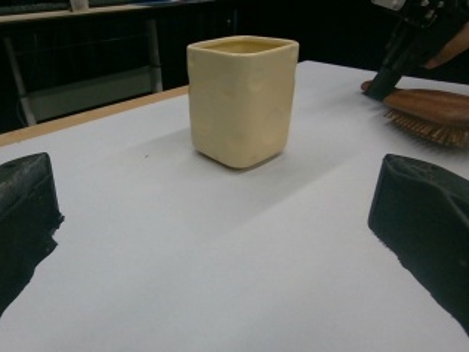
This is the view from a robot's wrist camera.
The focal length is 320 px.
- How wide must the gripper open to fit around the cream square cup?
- Looks like 9.9 centimeters.
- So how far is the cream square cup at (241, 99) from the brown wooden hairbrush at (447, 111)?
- I get 22.0 centimeters.
